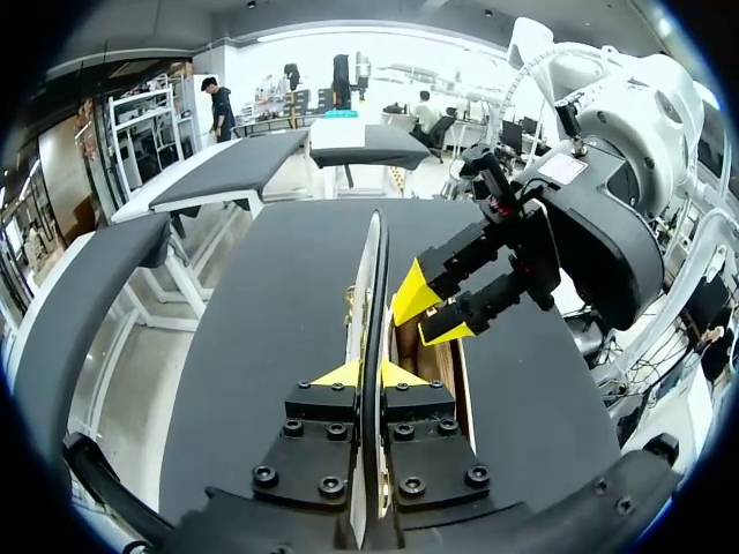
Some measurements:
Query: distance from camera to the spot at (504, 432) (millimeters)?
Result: 243 millimeters
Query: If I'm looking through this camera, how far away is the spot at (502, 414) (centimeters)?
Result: 26.2 centimeters
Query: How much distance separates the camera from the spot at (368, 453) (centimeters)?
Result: 7.6 centimeters
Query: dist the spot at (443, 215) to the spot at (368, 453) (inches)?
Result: 26.7 inches
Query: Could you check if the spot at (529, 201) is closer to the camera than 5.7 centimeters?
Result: nope
